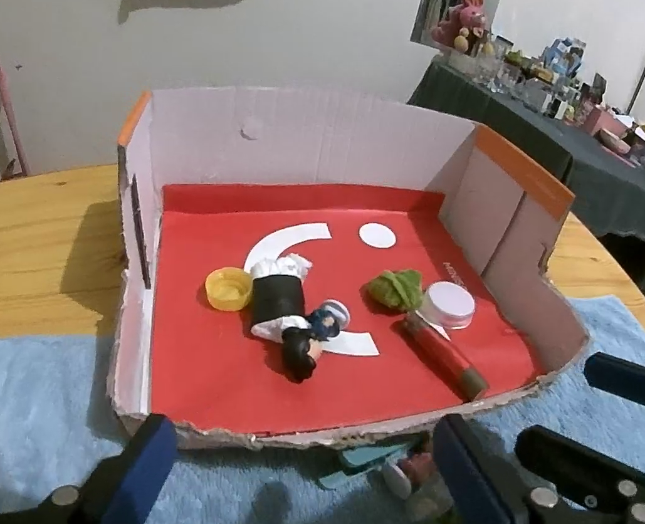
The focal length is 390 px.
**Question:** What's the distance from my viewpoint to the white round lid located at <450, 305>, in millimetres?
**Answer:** Estimated at 260 mm.

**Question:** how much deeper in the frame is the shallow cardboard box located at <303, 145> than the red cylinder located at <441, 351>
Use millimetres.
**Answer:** Close to 76 mm.

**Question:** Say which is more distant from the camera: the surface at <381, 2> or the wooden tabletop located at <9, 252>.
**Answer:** I think the surface at <381, 2>.

